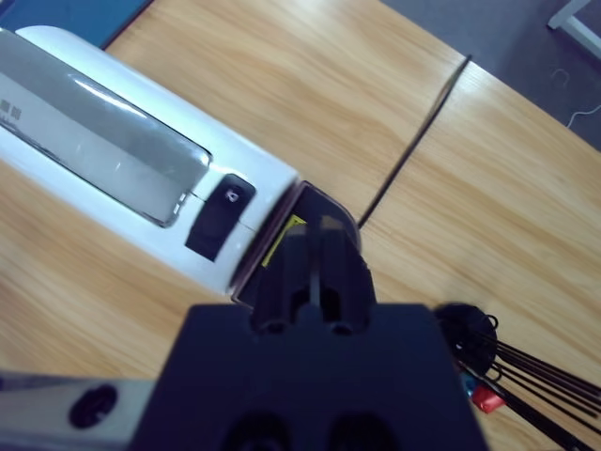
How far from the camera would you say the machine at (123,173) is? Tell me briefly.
15 centimetres from the camera.

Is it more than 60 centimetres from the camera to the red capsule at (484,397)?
no

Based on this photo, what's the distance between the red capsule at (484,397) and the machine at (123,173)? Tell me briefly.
Around 36 centimetres, point to point.

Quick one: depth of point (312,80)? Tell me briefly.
Point (312,80) sits about 38 centimetres away.

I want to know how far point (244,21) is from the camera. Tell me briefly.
The camera is 38 centimetres from point (244,21).

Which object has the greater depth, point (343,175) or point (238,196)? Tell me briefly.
Looks like point (343,175).

